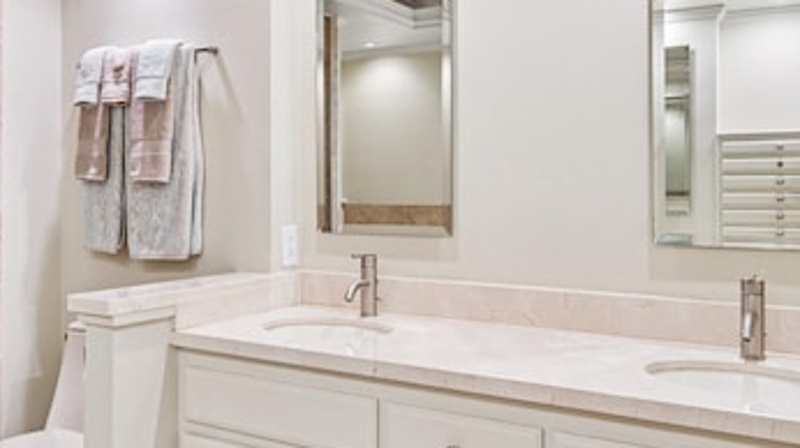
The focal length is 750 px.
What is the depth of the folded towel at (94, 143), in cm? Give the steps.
Edges: (100, 104), (94, 182)
True span ≈ 27.1 cm
Span in the image = √((100 − 94)² + (182 − 104)²) = 78 px
Distance from the camera = focal length × true span / span in the image = 750 × 27.1 / 78 = 260.6 cm
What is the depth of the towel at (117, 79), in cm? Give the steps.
Edges: (119, 46), (114, 105)
True span ≈ 20.0 cm
Span in the image = √((119 − 114)² + (105 − 46)²) = 59 px
Distance from the camera = focal length × true span / span in the image = 750 × 20.0 / 59 = 254.2 cm
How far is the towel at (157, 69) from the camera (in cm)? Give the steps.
Edges: (158, 39), (158, 100)
True span ≈ 19.9 cm
Span in the image = 100 − 39 = 61 px
Distance from the camera = focal length × true span / span in the image = 750 × 19.9 / 61 = 244.7 cm
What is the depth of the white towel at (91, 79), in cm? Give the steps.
Edges: (96, 47), (86, 104)
True span ≈ 20.1 cm
Span in the image = √((96 − 86)² + (104 − 47)²) = 58 px
Distance from the camera = focal length × true span / span in the image = 750 × 20.1 / 58 = 259.9 cm
